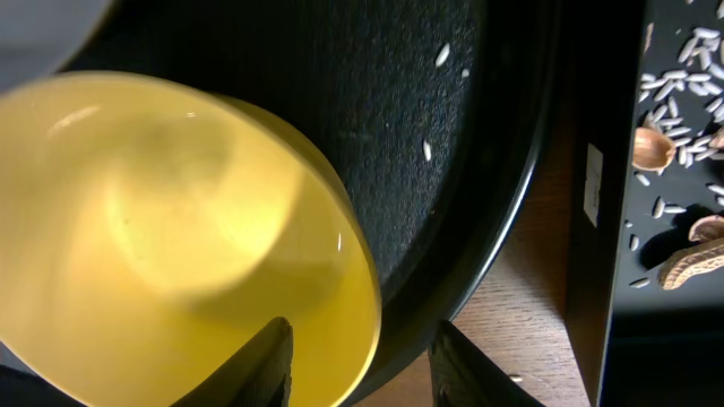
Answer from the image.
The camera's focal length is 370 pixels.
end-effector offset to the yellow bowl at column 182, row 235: 2.7 inches left; 0.0 inches up; 2.0 inches forward
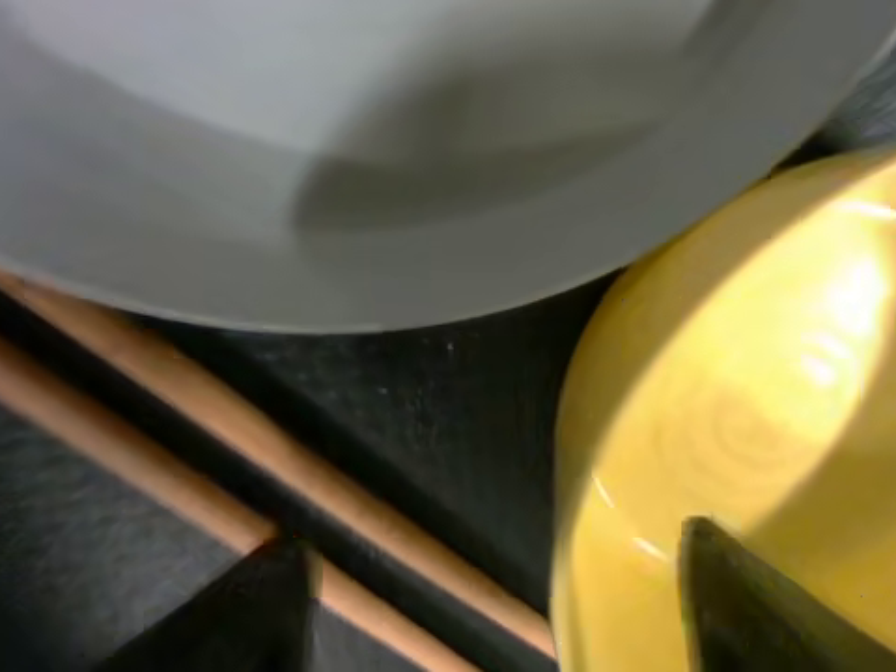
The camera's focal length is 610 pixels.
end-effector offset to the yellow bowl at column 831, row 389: 2.8 inches right; 0.2 inches up; 1.6 inches forward
